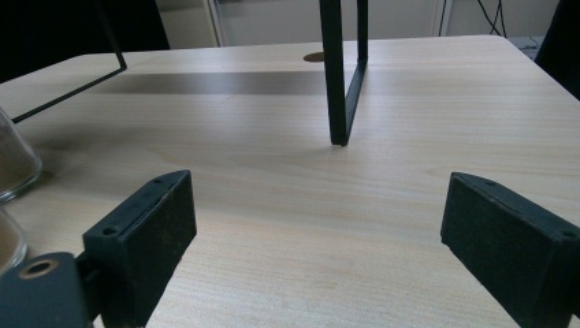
measured depth of point column 279, row 48: 60.6 cm
closer one (point column 545, row 130, point column 567, row 30): point column 545, row 130
lens-to-point column 542, row 101 distance: 31.3 cm
extra camera distance point column 475, row 29 compared to point column 348, row 298: 99.7 cm
